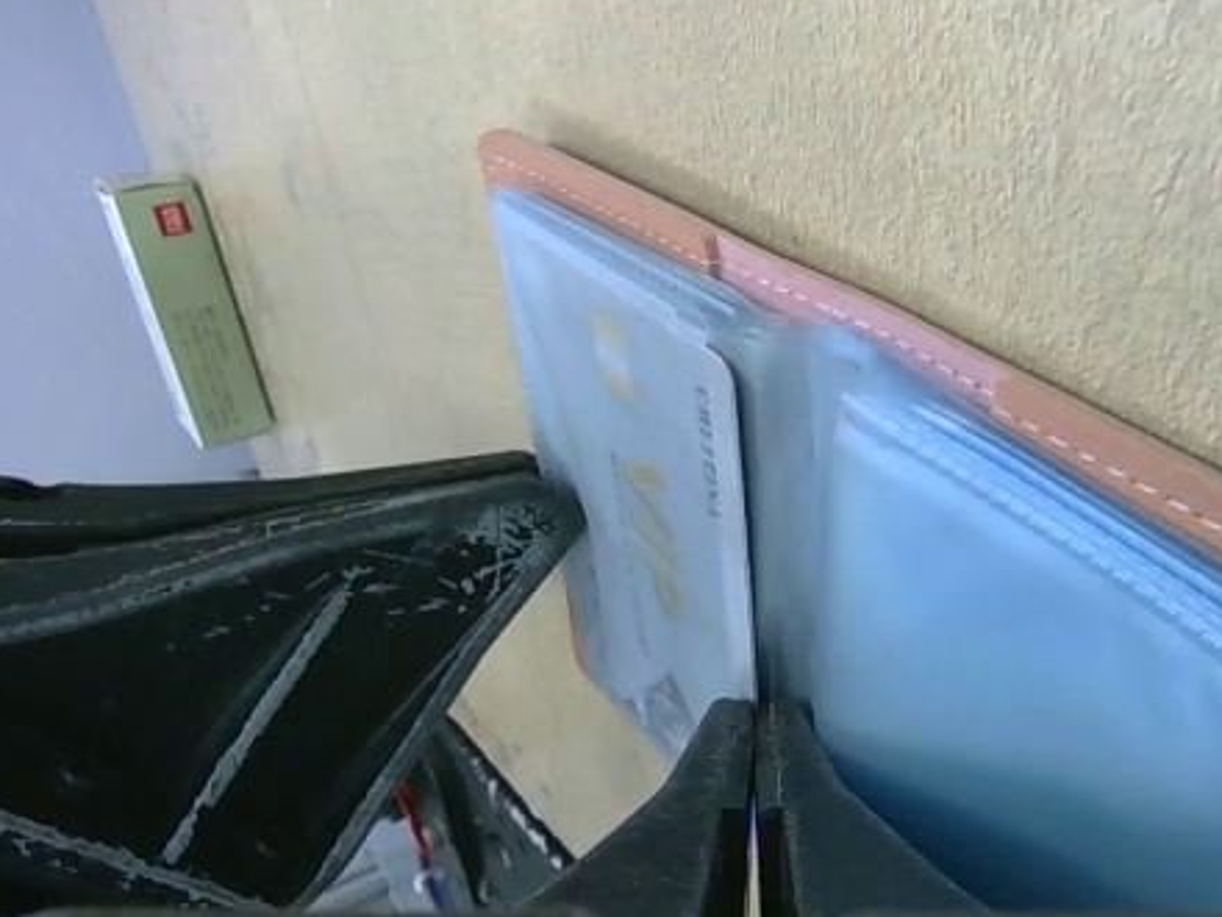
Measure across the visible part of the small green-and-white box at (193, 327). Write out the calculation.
Physical span ≈ 11.2 cm
Edge pixels: (145, 181), (231, 440)
Apparent span = √((231 - 145)² + (440 - 181)²) = 273 px
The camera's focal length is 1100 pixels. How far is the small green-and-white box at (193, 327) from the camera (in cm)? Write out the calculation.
Depth = focal length · physical span / apparent span = 1100 · 11.2 / 273 = 45.1 cm
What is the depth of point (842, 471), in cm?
11.2
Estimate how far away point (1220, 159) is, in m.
0.073
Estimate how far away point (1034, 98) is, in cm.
8.4
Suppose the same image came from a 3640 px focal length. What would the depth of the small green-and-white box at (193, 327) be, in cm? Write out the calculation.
Depth = focal length · physical span / apparent span = 3640 · 11.2 / 273 = 149.3 cm
